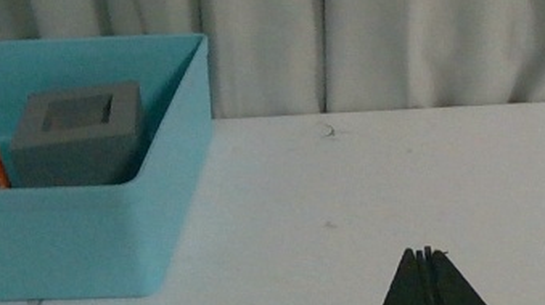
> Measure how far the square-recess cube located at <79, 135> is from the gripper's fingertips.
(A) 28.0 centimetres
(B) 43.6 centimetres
(B)
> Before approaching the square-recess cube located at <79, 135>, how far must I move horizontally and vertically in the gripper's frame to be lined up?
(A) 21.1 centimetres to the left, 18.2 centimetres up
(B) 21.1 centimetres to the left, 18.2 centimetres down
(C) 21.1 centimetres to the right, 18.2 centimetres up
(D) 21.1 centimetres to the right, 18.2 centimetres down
(B)
